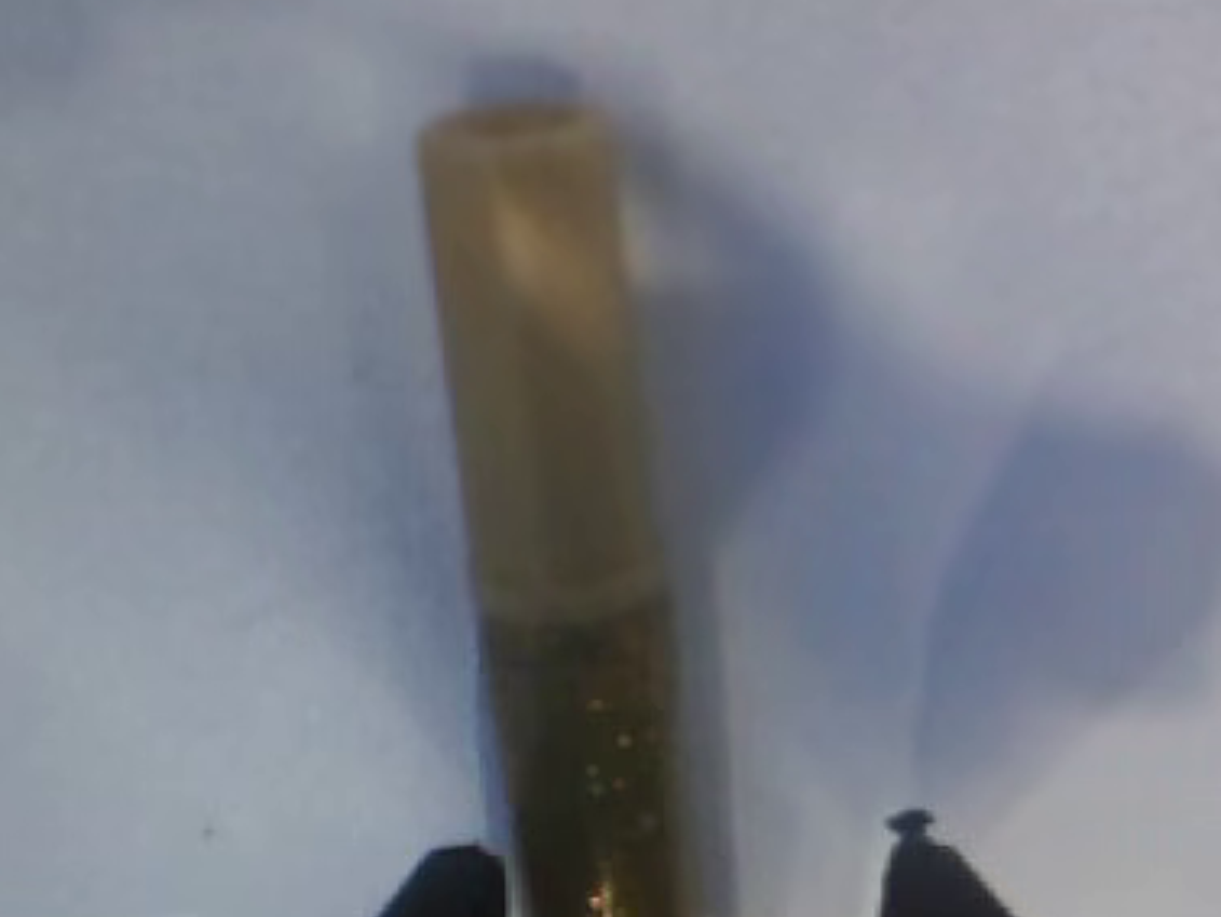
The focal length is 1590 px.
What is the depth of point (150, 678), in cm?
12.1
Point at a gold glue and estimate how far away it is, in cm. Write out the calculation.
Location: (574, 795)
Endpoints: (501, 753), (678, 731)
Span in pixels = √((678 − 501)² + (753 − 731)²) = 178 px
Actual span ≈ 1.3 cm
Distance = focal length × actual span ÷ span in pixels = 1590 × 1.3 ÷ 178 = 11.6 cm
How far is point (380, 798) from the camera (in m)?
0.126
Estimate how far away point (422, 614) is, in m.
0.119
